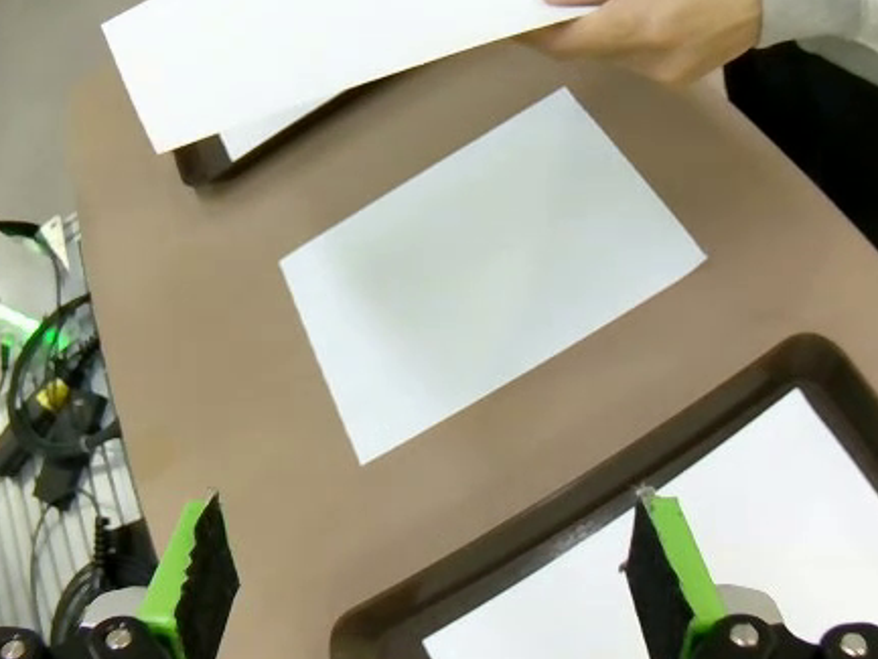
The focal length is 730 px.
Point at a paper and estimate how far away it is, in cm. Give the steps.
Location: (530, 236)
Opposite edges: (321, 365), (638, 173)
Span in pixels = √((638 − 321)² + (365 − 173)²) = 371 px
Actual span ≈ 29.6 cm
Depth = focal length × actual span / span in pixels = 730 × 29.6 / 371 = 58.2 cm
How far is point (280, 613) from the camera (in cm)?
49.8
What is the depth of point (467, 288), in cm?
56.3
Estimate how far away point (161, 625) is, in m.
0.10
